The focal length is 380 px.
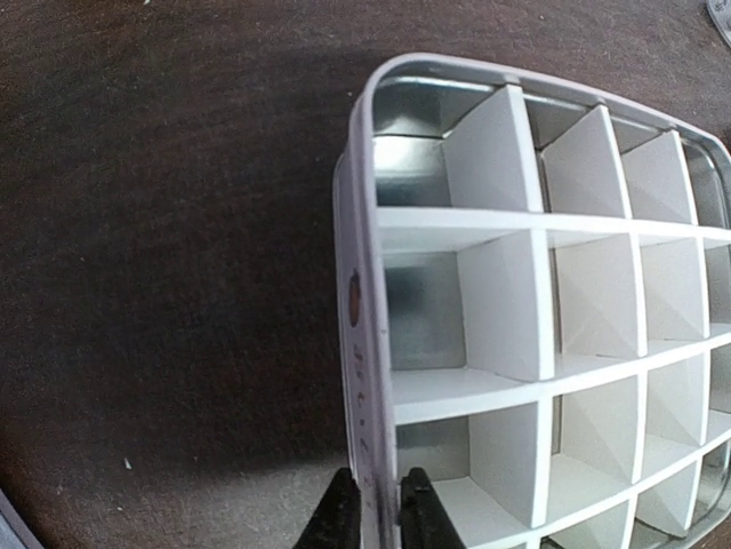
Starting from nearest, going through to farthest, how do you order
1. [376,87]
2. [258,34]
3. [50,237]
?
[376,87], [50,237], [258,34]

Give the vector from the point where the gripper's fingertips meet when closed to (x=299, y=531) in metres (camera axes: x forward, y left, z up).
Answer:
(0.032, 0.030, -0.041)

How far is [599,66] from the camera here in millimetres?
177

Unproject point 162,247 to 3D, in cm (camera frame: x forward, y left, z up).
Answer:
(12.3, 7.6, 1.4)

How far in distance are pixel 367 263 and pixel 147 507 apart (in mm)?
128

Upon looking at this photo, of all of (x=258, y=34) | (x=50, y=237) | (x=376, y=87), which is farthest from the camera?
(x=258, y=34)

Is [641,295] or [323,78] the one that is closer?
[641,295]

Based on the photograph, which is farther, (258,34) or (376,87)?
(258,34)

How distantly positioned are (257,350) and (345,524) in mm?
74

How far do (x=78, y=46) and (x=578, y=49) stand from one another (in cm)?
26.4

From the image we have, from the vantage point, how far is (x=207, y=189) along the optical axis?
0.128m

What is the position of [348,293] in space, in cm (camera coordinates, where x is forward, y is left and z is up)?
(10.6, 0.7, -0.2)

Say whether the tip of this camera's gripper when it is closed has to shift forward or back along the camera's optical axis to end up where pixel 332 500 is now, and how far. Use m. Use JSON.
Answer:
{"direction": "back", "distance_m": 0.018}

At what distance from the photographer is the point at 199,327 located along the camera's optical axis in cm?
12.4

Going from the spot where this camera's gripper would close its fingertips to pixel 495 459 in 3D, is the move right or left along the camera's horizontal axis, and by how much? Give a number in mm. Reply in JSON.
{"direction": "right", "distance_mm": 39}

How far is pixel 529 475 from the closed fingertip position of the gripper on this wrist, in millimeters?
44

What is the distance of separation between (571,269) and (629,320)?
0.035 m

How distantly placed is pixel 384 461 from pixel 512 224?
0.067 meters

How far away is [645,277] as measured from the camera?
0.141 metres

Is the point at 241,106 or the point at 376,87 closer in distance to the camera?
the point at 376,87

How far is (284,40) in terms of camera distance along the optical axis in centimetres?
13.8

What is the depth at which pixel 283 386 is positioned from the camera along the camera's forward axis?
0.129 meters

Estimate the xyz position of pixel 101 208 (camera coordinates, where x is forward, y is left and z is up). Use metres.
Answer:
(0.118, 0.104, 0.029)

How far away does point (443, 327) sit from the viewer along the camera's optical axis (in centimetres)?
14.0

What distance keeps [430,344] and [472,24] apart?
15.7 cm

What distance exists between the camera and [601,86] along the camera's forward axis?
175 millimetres

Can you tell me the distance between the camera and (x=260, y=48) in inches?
5.33
